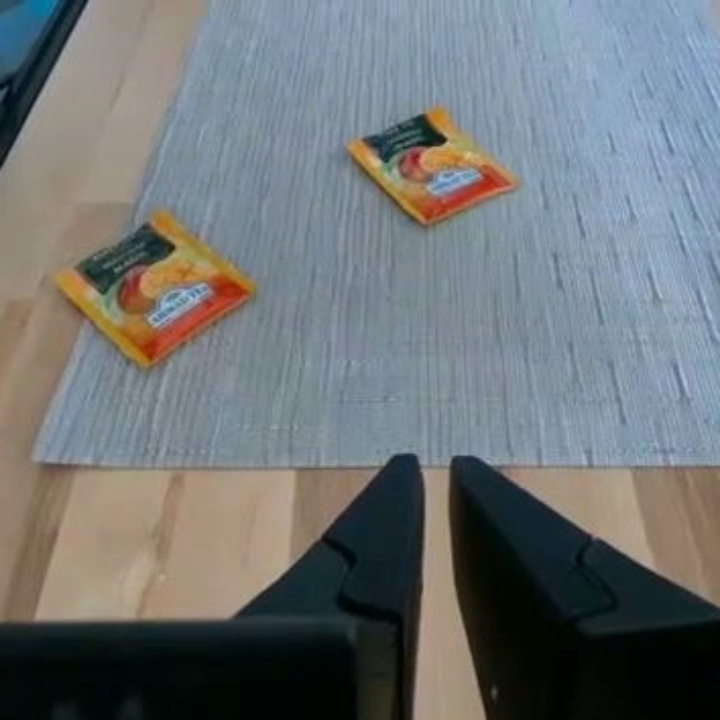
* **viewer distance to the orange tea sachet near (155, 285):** 31.0 cm
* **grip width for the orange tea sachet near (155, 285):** 6.4 cm
